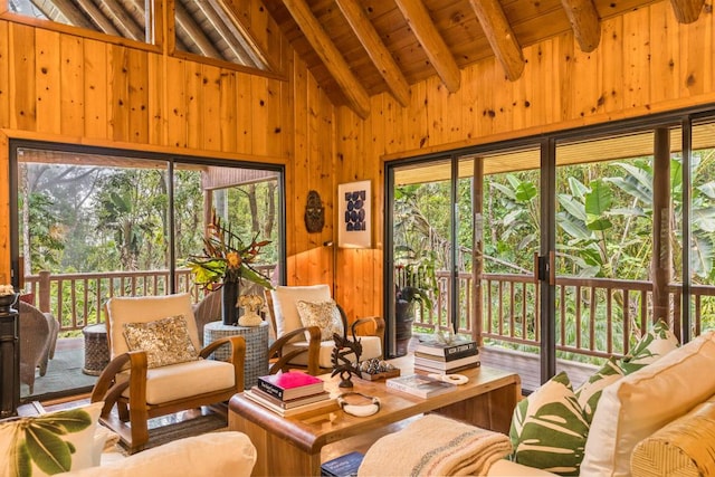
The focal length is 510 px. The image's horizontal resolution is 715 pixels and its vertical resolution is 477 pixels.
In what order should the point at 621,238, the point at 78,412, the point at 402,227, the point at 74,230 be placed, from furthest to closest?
1. the point at 402,227
2. the point at 74,230
3. the point at 621,238
4. the point at 78,412

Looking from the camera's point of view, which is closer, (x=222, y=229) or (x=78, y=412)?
(x=78, y=412)

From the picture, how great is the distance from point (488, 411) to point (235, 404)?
1.53m

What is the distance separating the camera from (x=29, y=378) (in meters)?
4.14

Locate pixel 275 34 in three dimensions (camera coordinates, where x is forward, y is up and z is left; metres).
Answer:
(5.58, 2.23, 0.90)

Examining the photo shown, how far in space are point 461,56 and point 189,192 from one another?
2.87 meters

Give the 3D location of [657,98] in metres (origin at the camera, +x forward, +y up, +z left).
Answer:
(3.43, 0.94, -2.01)

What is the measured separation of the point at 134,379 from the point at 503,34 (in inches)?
141

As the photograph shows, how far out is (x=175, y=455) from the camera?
1.11 m

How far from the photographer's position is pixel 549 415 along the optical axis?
4.82 feet

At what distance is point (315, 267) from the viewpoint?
592 cm

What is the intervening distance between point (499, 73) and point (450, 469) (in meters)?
3.74

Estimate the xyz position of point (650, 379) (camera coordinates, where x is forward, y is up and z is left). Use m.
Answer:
(1.32, -0.36, -0.76)

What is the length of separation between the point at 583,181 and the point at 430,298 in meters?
2.01

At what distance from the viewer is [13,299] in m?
3.57

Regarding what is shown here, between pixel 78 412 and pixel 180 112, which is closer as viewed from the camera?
pixel 78 412

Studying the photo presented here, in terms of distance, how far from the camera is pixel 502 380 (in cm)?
294

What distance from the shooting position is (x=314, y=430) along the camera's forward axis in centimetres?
216

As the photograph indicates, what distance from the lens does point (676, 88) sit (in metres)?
3.34

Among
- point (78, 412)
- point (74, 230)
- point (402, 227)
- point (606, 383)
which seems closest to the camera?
point (78, 412)

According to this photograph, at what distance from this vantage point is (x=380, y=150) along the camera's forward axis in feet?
18.0

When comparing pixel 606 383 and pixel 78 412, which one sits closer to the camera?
pixel 78 412

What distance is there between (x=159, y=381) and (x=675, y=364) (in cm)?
275
